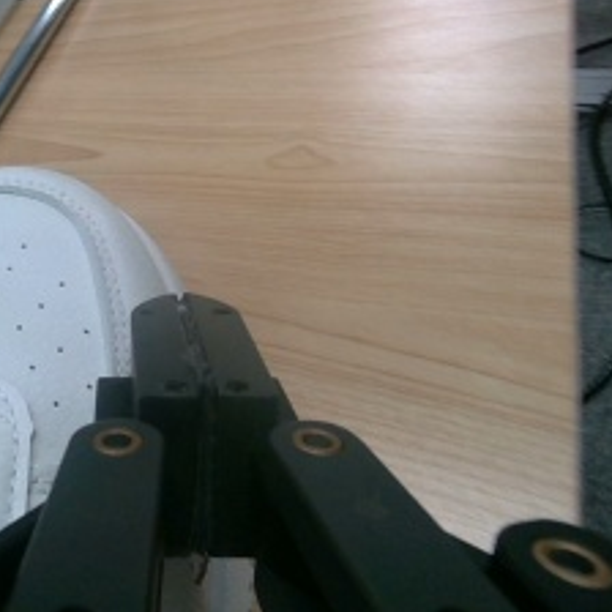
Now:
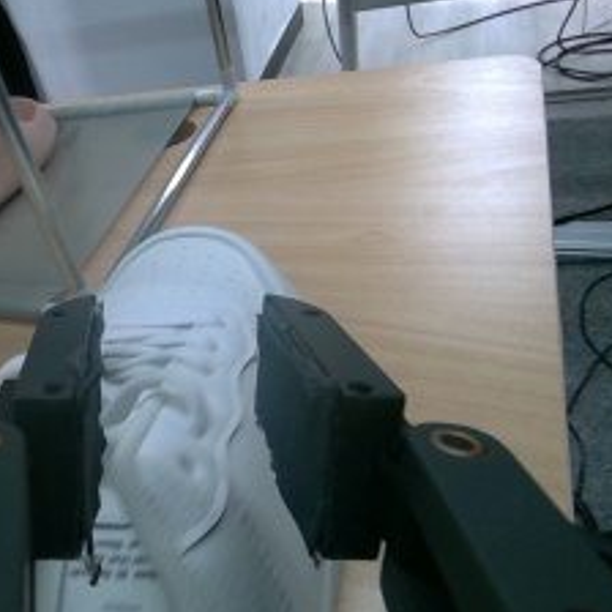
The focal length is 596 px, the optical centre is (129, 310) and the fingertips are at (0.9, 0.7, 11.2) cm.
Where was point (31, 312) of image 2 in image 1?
out of view
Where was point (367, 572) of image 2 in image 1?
out of view
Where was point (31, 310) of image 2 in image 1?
out of view
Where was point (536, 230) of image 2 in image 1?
[548, 150]
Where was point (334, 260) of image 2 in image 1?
[239, 199]
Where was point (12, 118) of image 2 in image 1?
out of view
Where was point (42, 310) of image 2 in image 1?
out of view
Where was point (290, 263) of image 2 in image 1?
[173, 203]
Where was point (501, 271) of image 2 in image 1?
[493, 221]
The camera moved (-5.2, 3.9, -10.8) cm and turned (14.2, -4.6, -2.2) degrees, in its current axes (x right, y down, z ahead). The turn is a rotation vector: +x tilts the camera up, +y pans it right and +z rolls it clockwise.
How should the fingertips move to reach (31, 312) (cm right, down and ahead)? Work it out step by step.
In image 1: out of view, so can't triangulate
Depth by eye ≈ 33.5 cm
Right of the camera = (x - centre x) * depth / focal length = (31 - 129) * 33.5 / 596 = -5.5 cm
Down from the camera = (y - centre y) * depth / focal length = (312 - 310) * 33.5 / 596 = 0.1 cm
From the fingertips = (right, down, depth) - fingertips = (-5.5, 0.1, 33.5) - (0.9, 0.7, 11.2) = (-6.4, -0.6, 22.3) cm
Between the fingers? no
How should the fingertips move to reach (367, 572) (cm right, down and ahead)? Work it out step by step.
In image 1: out of view, so can't triangulate
Depth by eye ≈ 19.3 cm
Right of the camera = (x - centre x) * depth / focal length = (367 - 129) * 19.3 / 596 = 7.7 cm
Down from the camera = (y - centre y) * depth / focal length = (572 - 310) * 19.3 / 596 = 8.5 cm
From the fingertips = (right, down, depth) - fingertips = (7.7, 8.5, 19.3) - (0.9, 0.7, 11.2) = (6.8, 7.8, 8.1) cm
Between the fingers? no
